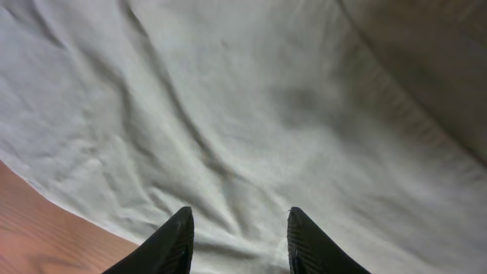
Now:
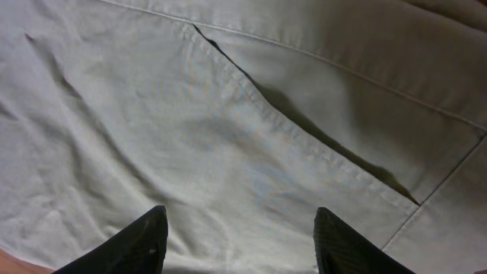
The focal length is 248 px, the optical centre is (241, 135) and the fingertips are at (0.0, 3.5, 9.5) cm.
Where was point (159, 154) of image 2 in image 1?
[230, 119]
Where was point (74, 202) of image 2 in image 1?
[118, 154]
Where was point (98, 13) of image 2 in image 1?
out of view
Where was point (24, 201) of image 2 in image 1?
[63, 141]
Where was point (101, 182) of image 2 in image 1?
[151, 138]
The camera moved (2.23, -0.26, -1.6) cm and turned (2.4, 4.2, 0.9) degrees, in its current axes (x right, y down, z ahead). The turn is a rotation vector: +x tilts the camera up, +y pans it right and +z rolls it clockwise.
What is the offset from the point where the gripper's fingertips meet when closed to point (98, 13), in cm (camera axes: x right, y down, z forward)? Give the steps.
In image 1: out of view, so can't triangulate
Depth by eye ≈ 17.3 cm
Right of the camera ≈ -10.1 cm
Down from the camera ≈ -8.7 cm
From the fingertips = (right, down, depth) - fingertips = (-10.1, -8.7, 17.3) - (0.0, 3.5, 9.5) = (-10.1, -12.2, 7.8) cm
Between the fingers? no
